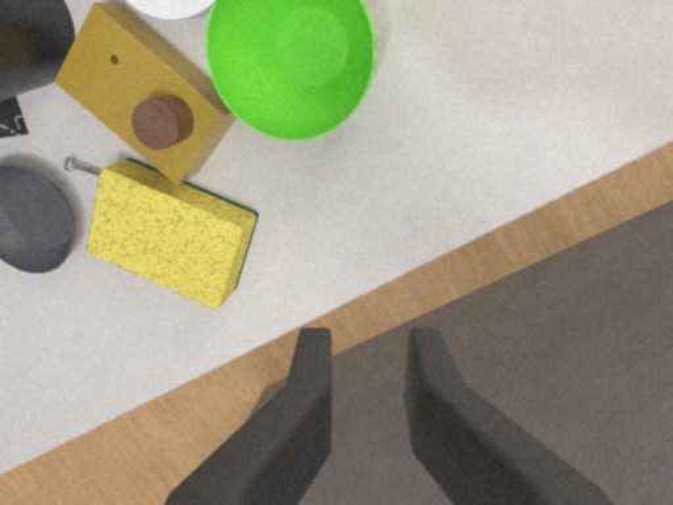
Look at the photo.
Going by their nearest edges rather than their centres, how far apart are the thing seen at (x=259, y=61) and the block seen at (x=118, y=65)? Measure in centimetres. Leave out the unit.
1.8
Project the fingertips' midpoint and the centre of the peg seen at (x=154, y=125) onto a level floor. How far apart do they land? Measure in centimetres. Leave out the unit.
18.7
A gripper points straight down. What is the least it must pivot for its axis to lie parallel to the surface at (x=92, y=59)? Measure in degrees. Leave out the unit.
90
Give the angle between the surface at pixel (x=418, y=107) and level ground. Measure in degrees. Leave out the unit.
0
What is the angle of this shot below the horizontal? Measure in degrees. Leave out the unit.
64
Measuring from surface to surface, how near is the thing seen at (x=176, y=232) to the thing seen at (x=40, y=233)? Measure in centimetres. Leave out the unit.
2.0
